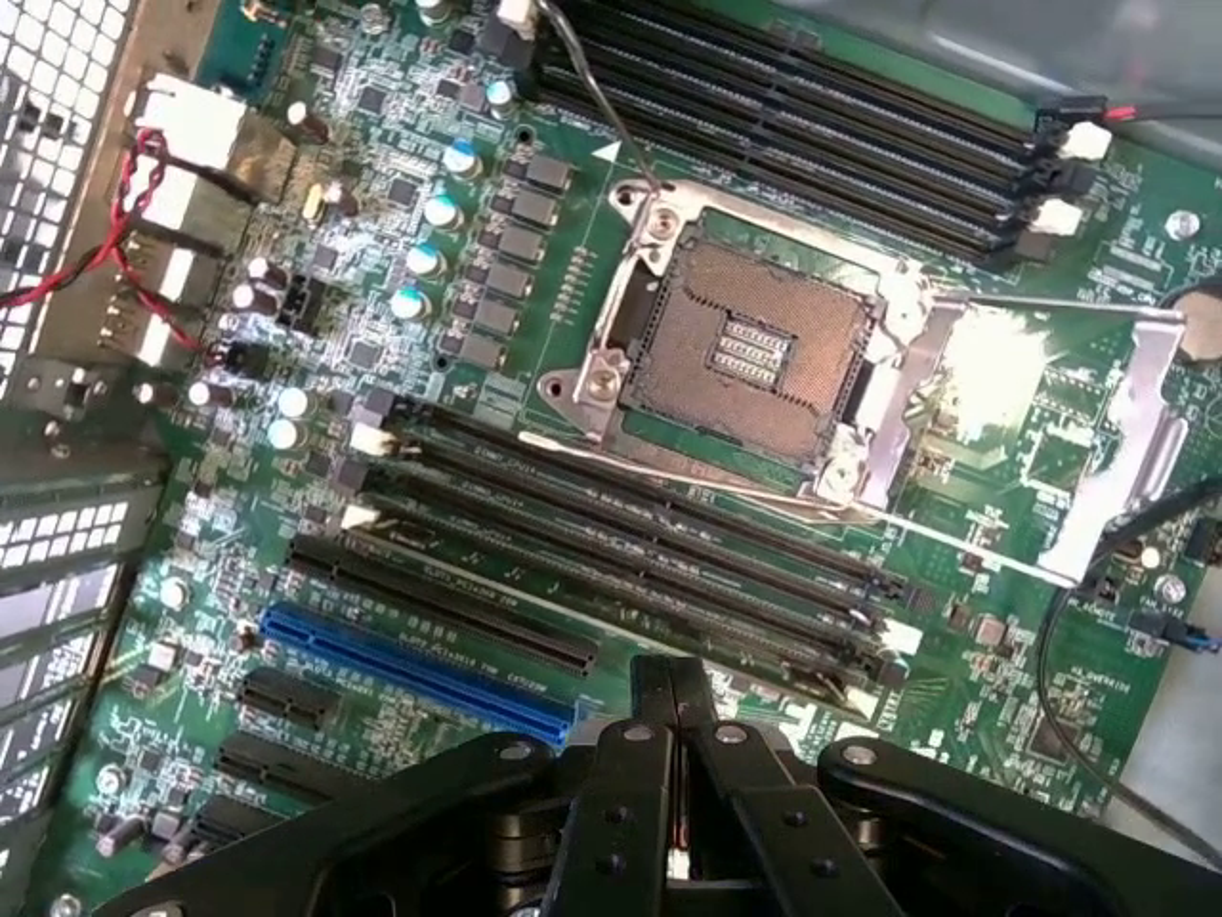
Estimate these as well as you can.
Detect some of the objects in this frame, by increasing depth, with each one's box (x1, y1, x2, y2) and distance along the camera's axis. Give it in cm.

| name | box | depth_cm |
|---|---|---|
| black cable | [1106, 99, 1222, 122] | 18.7 |
| green motherboard | [29, 0, 1222, 913] | 20.9 |

